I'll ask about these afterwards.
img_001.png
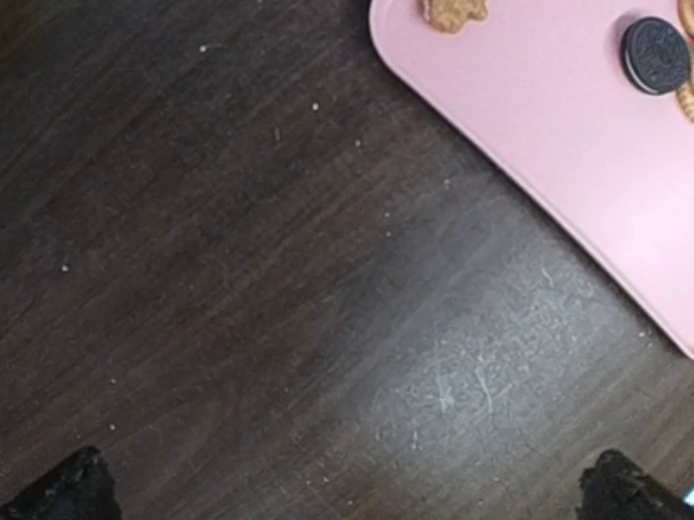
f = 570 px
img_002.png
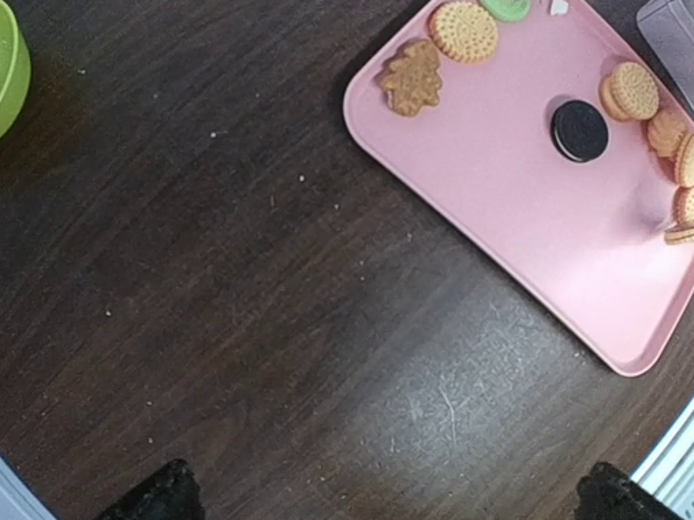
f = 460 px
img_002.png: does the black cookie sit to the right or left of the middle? right
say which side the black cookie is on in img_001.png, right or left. right
